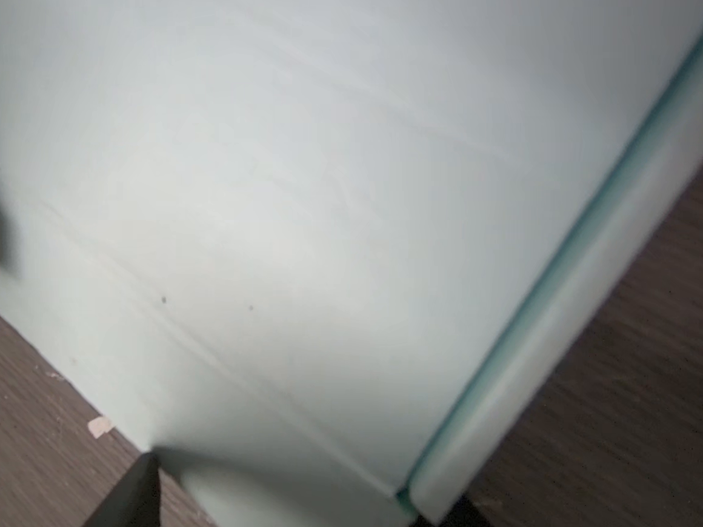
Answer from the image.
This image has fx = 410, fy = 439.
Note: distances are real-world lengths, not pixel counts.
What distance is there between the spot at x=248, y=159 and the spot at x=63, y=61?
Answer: 1.8 inches.
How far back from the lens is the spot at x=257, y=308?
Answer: 2.7 inches.
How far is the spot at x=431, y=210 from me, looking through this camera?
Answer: 2.4 inches.
